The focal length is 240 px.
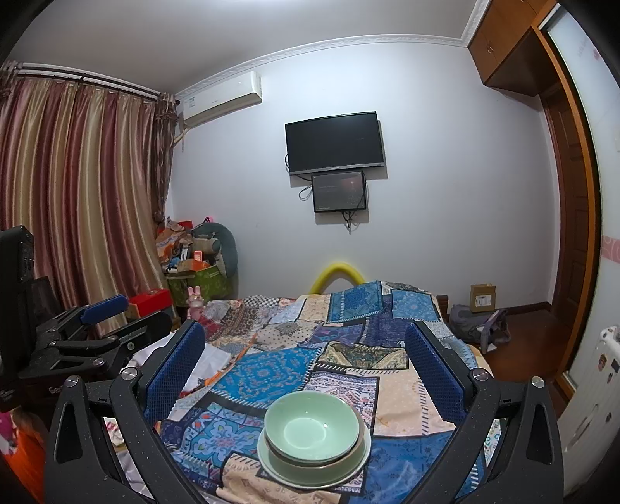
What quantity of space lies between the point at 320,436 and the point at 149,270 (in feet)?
6.25

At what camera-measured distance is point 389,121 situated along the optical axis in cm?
154.1

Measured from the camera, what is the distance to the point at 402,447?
289 millimetres

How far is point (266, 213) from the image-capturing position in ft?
6.42

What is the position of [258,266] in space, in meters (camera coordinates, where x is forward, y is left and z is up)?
(2.063, 0.387, -0.072)

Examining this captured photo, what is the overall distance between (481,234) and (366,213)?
968 millimetres

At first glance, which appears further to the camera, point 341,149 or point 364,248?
point 364,248

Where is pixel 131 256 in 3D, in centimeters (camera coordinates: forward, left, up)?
(158.1, 139.4, 0.8)

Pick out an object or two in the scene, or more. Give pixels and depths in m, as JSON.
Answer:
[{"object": "cluttered bin", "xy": [199, 275], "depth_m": 1.727}, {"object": "bag", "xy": [477, 326], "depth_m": 1.280}]

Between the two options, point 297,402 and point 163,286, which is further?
point 163,286

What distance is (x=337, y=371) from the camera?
544 mm

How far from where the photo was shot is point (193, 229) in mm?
2038

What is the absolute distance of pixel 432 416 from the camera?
1.097ft

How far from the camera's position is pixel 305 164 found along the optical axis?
5.643 ft

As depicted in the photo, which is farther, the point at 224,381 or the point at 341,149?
the point at 341,149

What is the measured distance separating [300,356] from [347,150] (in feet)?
4.86

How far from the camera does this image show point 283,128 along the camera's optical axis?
5.857 ft

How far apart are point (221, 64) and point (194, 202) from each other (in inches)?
56.51
